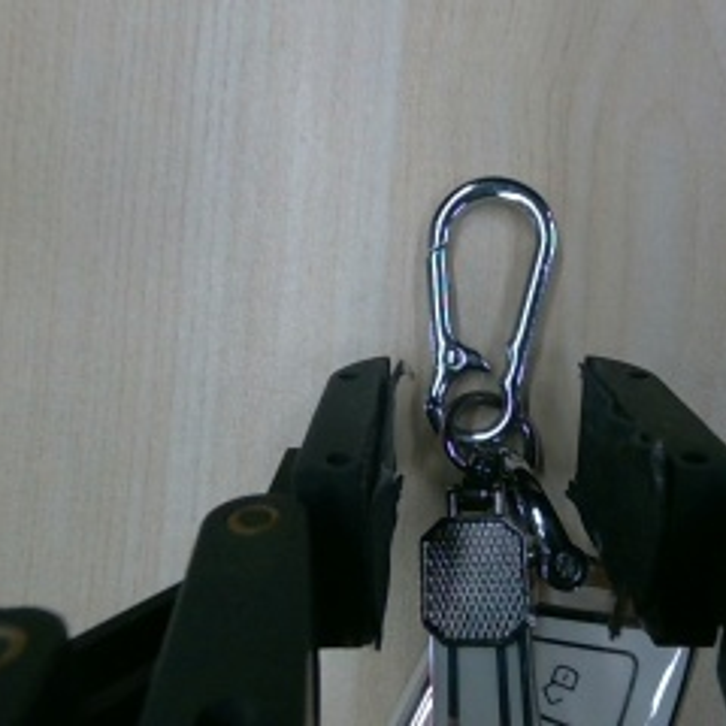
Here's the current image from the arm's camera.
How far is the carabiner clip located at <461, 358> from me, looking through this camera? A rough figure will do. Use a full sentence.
Seen from the camera, the carabiner clip located at <461, 358> lies at a depth of 0.10 metres.

